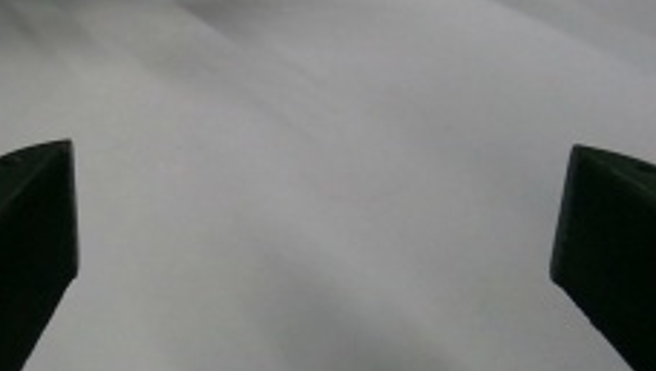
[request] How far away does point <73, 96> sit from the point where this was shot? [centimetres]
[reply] around 22.3 cm
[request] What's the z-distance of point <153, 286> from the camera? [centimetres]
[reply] around 17.2 cm
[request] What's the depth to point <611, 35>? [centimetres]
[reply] around 18.5 cm
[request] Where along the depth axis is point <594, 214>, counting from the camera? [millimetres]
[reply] around 94 mm
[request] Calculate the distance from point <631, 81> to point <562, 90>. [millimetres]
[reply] around 17 mm
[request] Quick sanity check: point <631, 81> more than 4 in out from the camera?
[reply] yes
